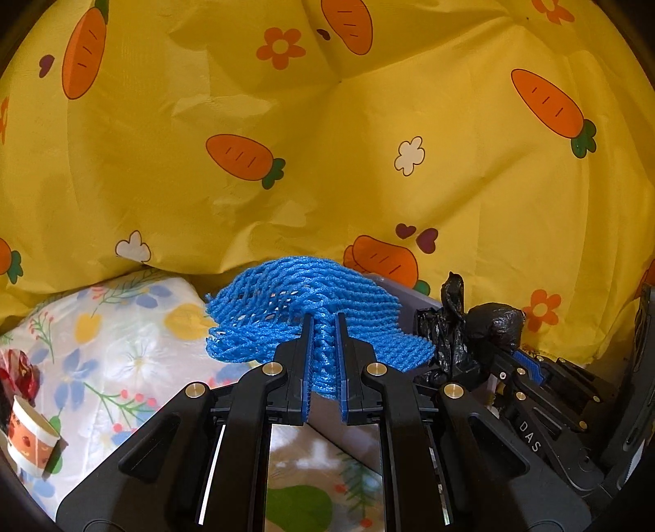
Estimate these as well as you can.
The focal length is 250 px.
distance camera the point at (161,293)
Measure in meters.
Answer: 0.332
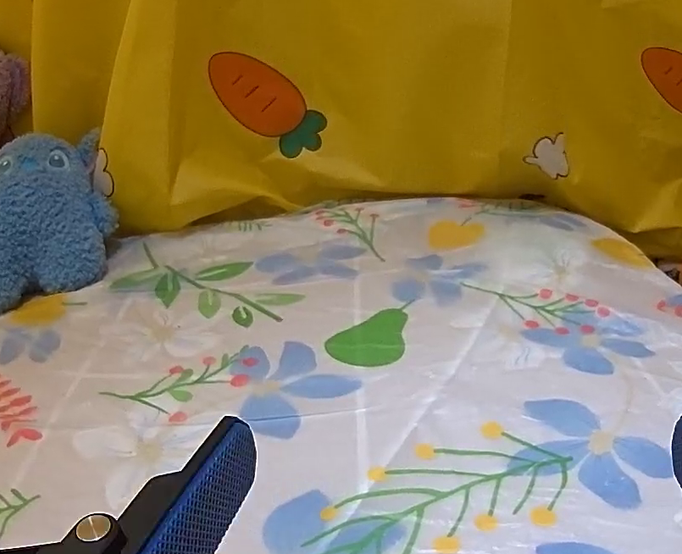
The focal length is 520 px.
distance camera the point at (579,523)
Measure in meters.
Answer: 0.214
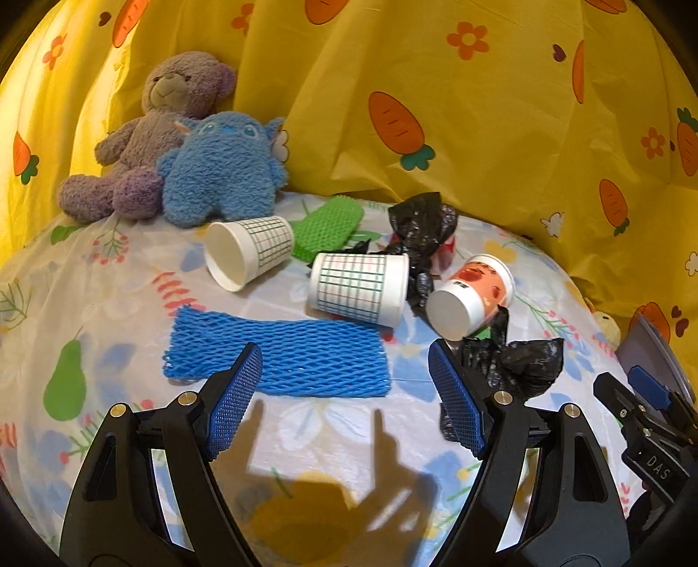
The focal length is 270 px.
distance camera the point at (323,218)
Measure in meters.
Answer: 0.324
